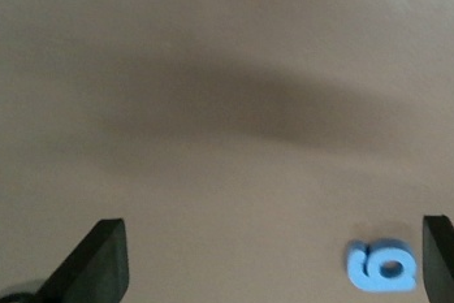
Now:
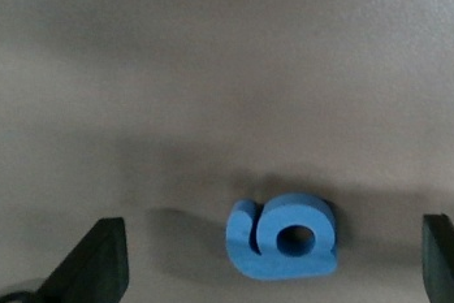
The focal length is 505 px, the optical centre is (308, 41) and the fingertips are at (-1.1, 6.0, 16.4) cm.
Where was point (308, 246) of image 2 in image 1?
[399, 273]
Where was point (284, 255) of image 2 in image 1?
[383, 277]
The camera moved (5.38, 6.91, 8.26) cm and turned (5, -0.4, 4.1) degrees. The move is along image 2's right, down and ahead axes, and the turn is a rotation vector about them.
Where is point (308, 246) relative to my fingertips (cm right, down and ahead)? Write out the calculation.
Match in image 1: (399, 273)
Lens distortion: small
Corrected for the turn = (399, 273) rotated by (-5, 0.4, -4.1) degrees = (426, 321)
Shift in x = 426 − 308 = 118 px
Pixels from centre = 426 − 308 = 118 px
Depth = (focal length × move right − pixels from centre × move ahead) ÷ shift = (505 × 5.38 − 118 × 8.26) ÷ 118 = (2716.9 − 974.68) ÷ 118 = 1742.22 ÷ 118 = 14.8 cm
Right of the camera = (x − centre x) × depth ÷ focal length = (308 − 308) × 14.8 ÷ 505 = 0.0 cm
Down from the camera = (y − centre y) × depth ÷ focal length = (246 − 41) × 14.8 ÷ 505 = 6.0 cm
From the fingertips = (right, down, depth) − fingertips = (0.0, 6.0, 14.8) − (-1.1, 6.0, 16.4) = (1.1, 0.0, -1.6) cm
Between the fingers? yes
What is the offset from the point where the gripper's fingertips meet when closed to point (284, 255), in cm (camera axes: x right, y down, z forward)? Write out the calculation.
Match in image 1: (383, 277)
Lens distortion: small
Corrected for the turn = (383, 277) rotated by (-5, 0.4, -4.1) degrees = (409, 327)
Shift in x = 409 − 284 = 125 px
Pixels from centre = 409 − 308 = 101 px
Depth = (focal length × move right − pixels from centre × move ahead) ÷ shift = (505 × 5.38 − 101 × 8.26) ÷ 125 = (2716.9 − 834.26) ÷ 125 = 1882.64 ÷ 125 = 15.1 cm
Right of the camera = (x − centre x) × depth ÷ focal length = (284 − 308) × 15.1 ÷ 505 = -0.7 cm
Down from the camera = (y − centre y) × depth ÷ focal length = (255 − 41) × 15.1 ÷ 505 = 6.4 cm
From the fingertips = (right, down, depth) − fingertips = (-0.7, 6.4, 15.1) − (-1.1, 6.0, 16.4) = (0.4, 0.4, -1.3) cm
Between the fingers? yes
